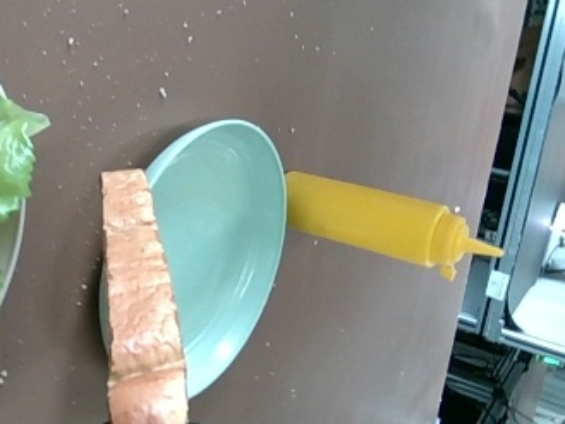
In the depth comparison of the spot at pixel 407,376 and the spot at pixel 397,64, the closer one is the spot at pixel 397,64.
Straight-line distance, the spot at pixel 363,64 to the spot at pixel 7,340: 45.4 cm.
From the lens, the spot at pixel 306,16 is about 54.5 cm away.
From where the picture was taken, the spot at pixel 383,40 is about 70.2 cm away.
The distance between the lens and the spot at pixel 7,340 is 34.1 cm.
From the viewpoint of this photo, the spot at pixel 363,64 is 67.1 cm away.
In camera coordinates, the spot at pixel 28,237 has a depth of 33.7 cm.
